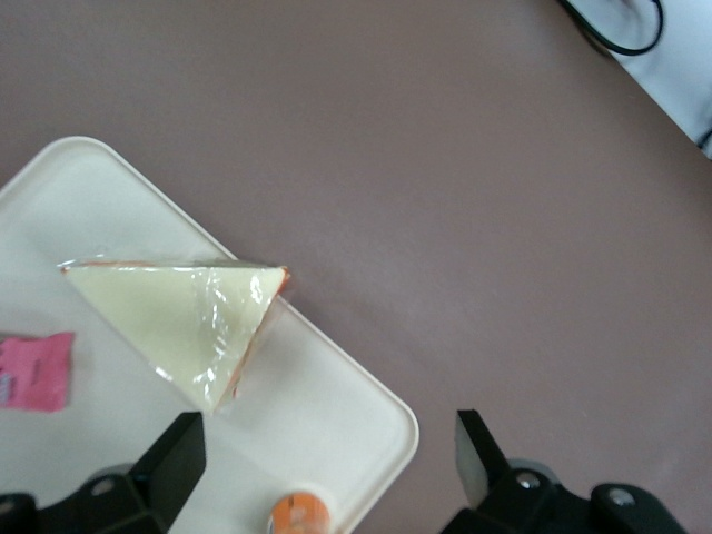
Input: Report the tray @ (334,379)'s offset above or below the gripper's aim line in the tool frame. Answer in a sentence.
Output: In the tool frame, the vertical correction needed to align with the tray @ (334,379) is 6.8 cm down.
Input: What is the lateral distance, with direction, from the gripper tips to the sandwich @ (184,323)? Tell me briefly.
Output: About 11.6 cm to the left, I think.
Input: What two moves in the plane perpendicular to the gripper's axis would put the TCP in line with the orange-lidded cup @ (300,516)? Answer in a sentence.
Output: It's 3.9 cm to the left and 16.8 cm down.
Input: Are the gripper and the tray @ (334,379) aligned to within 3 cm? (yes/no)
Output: no
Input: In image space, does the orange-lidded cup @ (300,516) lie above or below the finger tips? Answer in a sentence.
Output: In the 2D image, the orange-lidded cup @ (300,516) is below the finger tips.
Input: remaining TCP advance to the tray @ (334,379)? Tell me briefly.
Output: 20.0 cm in the pointing direction.
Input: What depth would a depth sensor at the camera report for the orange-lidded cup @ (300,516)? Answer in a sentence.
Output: The depth is 34.0 cm.
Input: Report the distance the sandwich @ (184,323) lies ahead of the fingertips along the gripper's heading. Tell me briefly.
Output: Estimated 14.7 cm.
